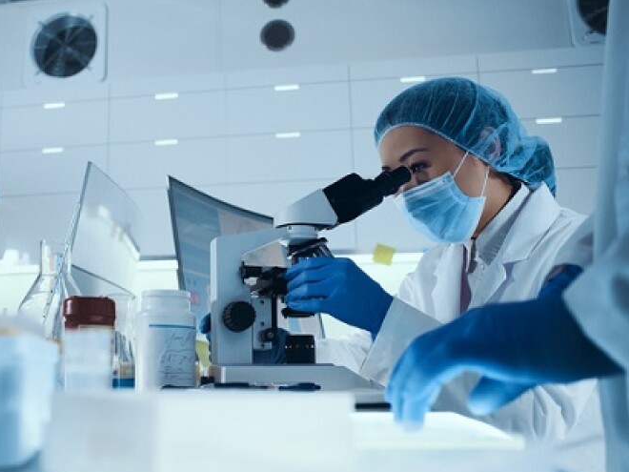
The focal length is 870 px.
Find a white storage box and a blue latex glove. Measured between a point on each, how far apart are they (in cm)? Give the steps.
White storage box: pixel (210, 447), depth ≈ 49.0 cm
Blue latex glove: pixel (497, 354), depth ≈ 69.7 cm
Difference across the image ≈ 22.7 cm
Depth difference = 69.7 - 49.0 = 20.7 cm
Distance = √(difference across the image² + depth difference²) = √(22.7² + 20.7²) = 30.7 cm
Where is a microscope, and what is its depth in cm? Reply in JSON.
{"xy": [267, 288], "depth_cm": 118.2}
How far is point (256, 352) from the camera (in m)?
1.179
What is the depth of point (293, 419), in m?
0.515
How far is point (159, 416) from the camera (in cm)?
47.5
